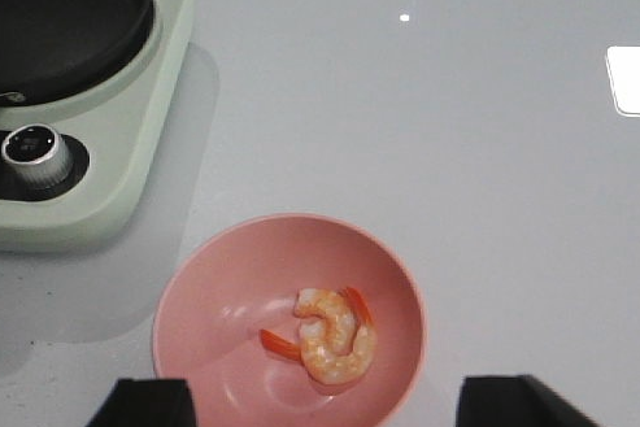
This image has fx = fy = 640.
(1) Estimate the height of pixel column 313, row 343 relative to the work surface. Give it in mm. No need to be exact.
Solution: ~18 millimeters
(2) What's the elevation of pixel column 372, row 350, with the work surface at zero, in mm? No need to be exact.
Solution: ~17 millimeters
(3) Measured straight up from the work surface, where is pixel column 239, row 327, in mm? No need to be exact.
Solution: ~15 millimeters
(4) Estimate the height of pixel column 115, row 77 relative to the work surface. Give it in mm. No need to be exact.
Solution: ~62 millimeters
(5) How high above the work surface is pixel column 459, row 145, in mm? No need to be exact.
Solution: ~0 millimeters
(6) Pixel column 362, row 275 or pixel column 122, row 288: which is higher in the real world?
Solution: pixel column 362, row 275
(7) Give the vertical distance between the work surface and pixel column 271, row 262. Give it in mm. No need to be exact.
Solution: ~36 millimeters
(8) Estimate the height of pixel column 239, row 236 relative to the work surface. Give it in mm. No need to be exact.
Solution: ~56 millimeters
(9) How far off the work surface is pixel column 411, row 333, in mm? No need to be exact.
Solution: ~47 millimeters
